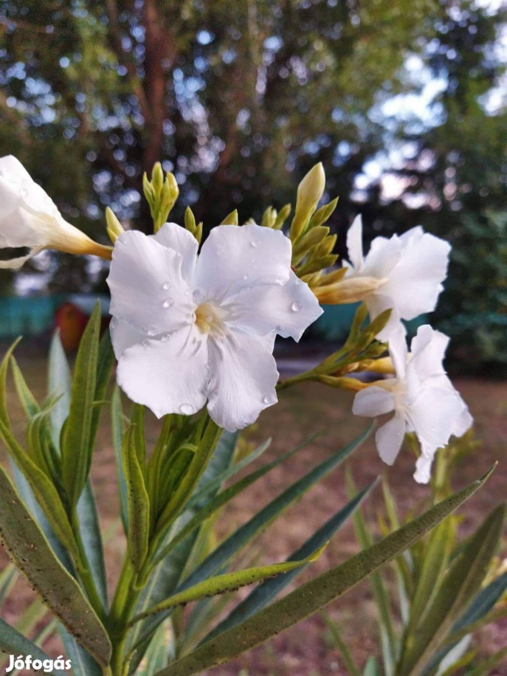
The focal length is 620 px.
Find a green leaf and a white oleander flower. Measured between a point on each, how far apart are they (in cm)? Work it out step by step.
Green leaf: pixel (179, 554), depth ≈ 19.9 cm
White oleander flower: pixel (204, 318), depth ≈ 13.6 cm
Gap across the image ≈ 7.5 cm
Depth gap = 19.9 − 13.6 = 6.3 cm
Straight-line distance = √(gap across the image² + depth gap²) = √(7.5² + 6.3²) = 9.8 cm
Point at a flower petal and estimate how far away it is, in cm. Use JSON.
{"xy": [148, 285], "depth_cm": 12.6}
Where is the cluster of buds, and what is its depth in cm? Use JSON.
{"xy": [160, 194], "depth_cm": 16.1}
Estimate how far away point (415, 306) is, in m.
0.165
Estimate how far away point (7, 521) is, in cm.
13.3
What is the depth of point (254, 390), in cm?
13.2
